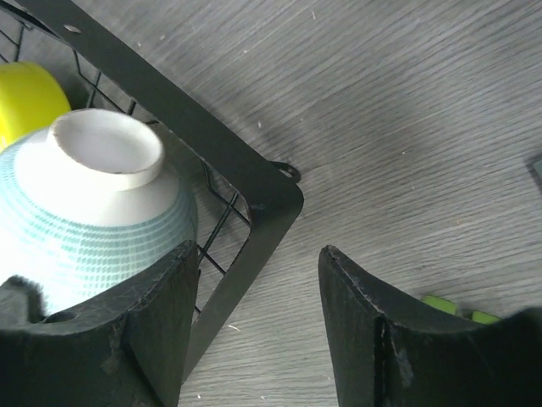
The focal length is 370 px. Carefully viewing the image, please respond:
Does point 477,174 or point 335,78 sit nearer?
point 477,174

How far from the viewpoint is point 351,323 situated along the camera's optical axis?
0.096 m

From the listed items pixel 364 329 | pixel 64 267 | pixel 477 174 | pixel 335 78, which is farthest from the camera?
pixel 335 78

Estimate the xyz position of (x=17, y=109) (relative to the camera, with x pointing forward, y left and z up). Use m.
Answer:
(0.223, 0.157, 0.058)

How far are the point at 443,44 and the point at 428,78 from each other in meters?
0.015

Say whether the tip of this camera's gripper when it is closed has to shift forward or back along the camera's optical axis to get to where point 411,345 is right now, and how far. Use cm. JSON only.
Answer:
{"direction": "back", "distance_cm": 9.1}

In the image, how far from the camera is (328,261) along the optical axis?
127mm

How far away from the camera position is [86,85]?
0.257 m

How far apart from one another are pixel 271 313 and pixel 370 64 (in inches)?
6.08

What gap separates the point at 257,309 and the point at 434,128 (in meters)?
0.149

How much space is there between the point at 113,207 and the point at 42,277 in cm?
3.9

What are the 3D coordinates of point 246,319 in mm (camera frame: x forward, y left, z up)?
(242, 16, -77)

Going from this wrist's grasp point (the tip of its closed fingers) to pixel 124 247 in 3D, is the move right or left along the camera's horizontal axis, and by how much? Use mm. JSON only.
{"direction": "left", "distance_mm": 55}

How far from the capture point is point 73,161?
5.52 inches

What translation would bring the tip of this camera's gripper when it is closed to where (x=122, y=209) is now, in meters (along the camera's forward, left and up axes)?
(0.000, 0.056, 0.018)

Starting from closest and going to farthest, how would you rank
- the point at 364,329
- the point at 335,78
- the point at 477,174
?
the point at 364,329 < the point at 477,174 < the point at 335,78

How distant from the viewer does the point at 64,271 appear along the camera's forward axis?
143 millimetres

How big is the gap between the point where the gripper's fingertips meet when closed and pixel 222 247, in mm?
95

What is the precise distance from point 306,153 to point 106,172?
10.3 centimetres

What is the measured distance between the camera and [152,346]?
3.43 inches

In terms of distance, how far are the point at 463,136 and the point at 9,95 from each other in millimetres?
258

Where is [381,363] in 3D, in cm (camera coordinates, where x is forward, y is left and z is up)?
(7.2, -2.2, -3.1)

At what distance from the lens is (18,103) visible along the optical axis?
22.5cm

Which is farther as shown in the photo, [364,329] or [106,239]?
[106,239]

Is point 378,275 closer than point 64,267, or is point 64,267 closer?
point 64,267

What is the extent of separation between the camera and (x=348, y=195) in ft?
0.637

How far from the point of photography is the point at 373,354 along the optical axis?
0.076 meters
